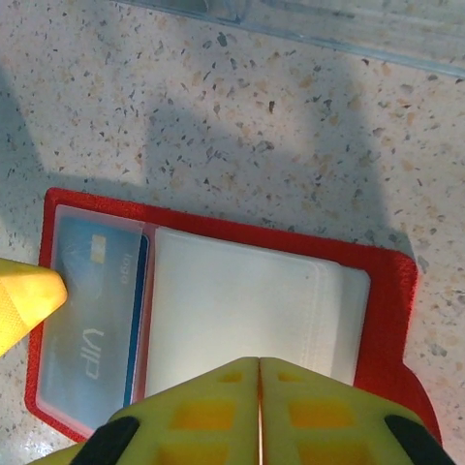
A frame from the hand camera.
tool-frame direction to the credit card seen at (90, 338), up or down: Down
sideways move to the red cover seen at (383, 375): Right 1.3 in
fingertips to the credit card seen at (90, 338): 3.8 in
